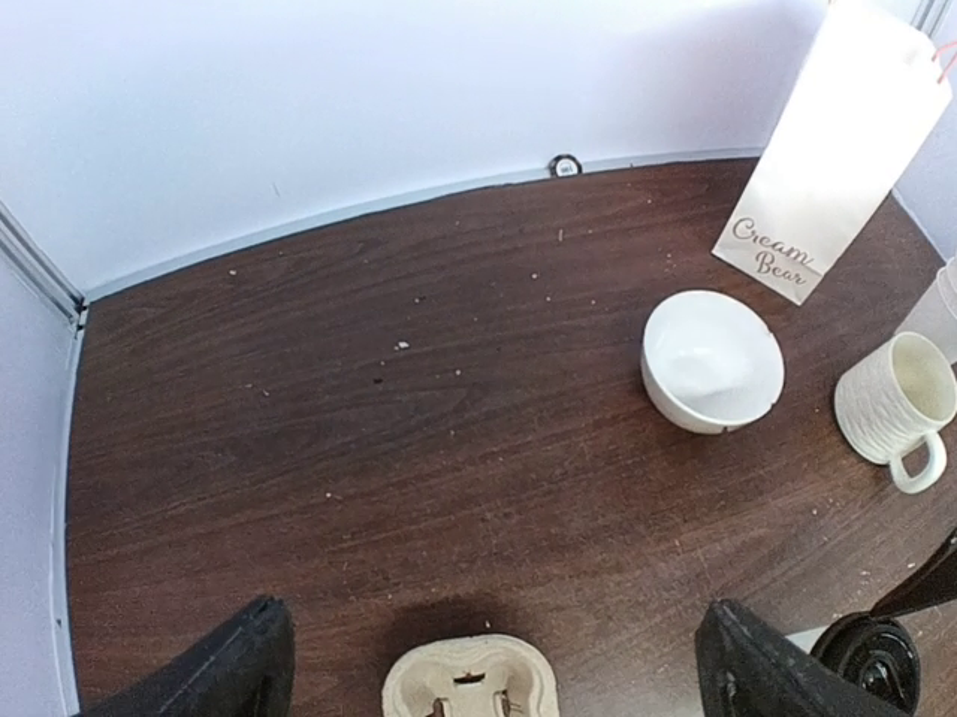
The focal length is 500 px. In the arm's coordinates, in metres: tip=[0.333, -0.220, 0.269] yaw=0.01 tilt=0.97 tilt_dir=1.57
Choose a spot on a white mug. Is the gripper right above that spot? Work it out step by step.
White mug: at (894, 399)
Going straight down, the gripper lands at: (490, 641)
Offset right in the image ~ 0.325 m
Offset up in the image ~ 0.146 m
Image right, in the arm's axes = (cos(yaw), sin(yaw)) = (cos(0.01), sin(0.01)) = (1.000, 0.010)
Image up, in the arm's axes = (-sin(yaw), cos(yaw)) = (-0.010, 1.000)
Move = offset right * image right + offset up * image up = 0.325 * (1.000, 0.010) + 0.146 * (-0.010, 1.000) = (0.324, 0.149) m
Target = tip + move = (0.333, -0.220) + (0.324, 0.149) = (0.657, -0.071) m
Distance to move = sqrt(0.324**2 + 0.149**2) = 0.357 m
Lined up (within 0.02 m)? 0.357 >= 0.02, so no
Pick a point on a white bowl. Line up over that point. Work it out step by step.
White bowl: at (712, 365)
Going straight down, the gripper lands at: (490, 641)
Offset right in the image ~ 0.187 m
Offset up in the image ~ 0.212 m
Image right, in the arm's axes = (cos(yaw), sin(yaw)) = (cos(0.01), sin(0.01)) = (1.000, 0.010)
Image up, in the arm's axes = (-sin(yaw), cos(yaw)) = (-0.010, 1.000)
Move = offset right * image right + offset up * image up = 0.187 * (1.000, 0.010) + 0.212 * (-0.010, 1.000) = (0.185, 0.214) m
Target = tip + move = (0.333, -0.220) + (0.185, 0.214) = (0.518, -0.006) m
Distance to move = sqrt(0.185**2 + 0.214**2) = 0.283 m
Lined up to begin with (within 0.02 m)? 0.283 >= 0.02, so no
